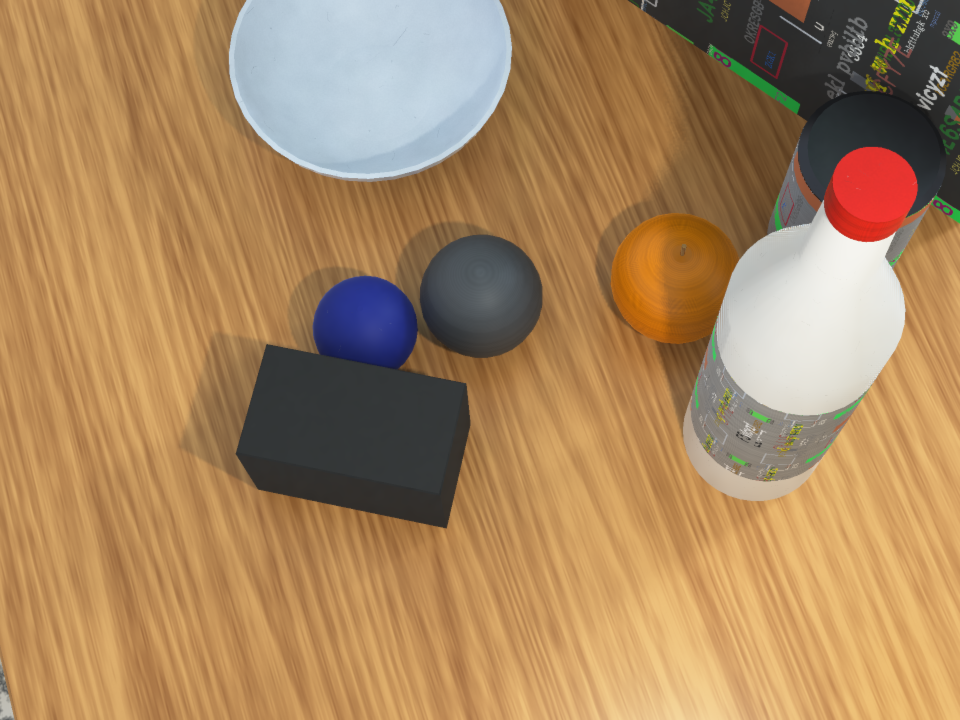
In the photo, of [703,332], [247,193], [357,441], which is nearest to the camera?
[357,441]

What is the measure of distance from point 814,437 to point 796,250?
132 millimetres

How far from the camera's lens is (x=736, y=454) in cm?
74.4

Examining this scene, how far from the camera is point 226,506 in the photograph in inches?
32.05

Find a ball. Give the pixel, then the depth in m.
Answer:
(366, 322), 0.788 m

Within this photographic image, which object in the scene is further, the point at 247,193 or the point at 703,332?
the point at 247,193

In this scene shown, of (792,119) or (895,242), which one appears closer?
(895,242)

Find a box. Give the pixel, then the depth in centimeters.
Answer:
(355, 435), 75.2 centimeters

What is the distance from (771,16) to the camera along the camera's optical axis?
82.5cm

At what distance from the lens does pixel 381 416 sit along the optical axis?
75.6 centimetres

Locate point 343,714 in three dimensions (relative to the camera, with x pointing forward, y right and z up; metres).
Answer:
(0.775, -0.070, -0.182)

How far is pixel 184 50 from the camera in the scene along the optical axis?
91.2 centimetres

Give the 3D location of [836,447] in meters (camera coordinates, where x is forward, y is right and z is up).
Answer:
(0.817, 0.193, -0.047)

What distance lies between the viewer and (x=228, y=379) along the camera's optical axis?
2.752ft

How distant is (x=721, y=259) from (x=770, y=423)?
134 millimetres

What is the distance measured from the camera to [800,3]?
0.798 meters

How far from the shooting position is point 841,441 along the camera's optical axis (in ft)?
2.682

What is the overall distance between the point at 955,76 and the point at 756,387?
218 mm

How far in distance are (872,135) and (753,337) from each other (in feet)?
0.599
